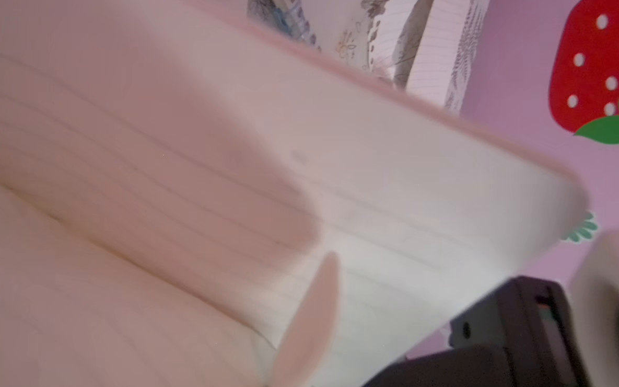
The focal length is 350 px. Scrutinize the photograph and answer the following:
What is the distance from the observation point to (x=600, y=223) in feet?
1.745

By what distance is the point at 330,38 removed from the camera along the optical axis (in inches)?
9.18

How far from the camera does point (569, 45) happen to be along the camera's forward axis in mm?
497

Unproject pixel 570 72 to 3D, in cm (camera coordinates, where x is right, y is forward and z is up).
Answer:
(34.5, 50.4, 15.1)

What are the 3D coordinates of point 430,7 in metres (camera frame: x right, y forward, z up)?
(0.110, 0.337, 0.161)

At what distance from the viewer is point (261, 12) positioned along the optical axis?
0.181m

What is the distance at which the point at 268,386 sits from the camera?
0.259 feet

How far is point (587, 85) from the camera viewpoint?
0.497m

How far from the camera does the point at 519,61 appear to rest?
53.5 cm

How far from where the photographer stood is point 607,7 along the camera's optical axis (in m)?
0.464

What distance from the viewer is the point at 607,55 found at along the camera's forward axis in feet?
1.564
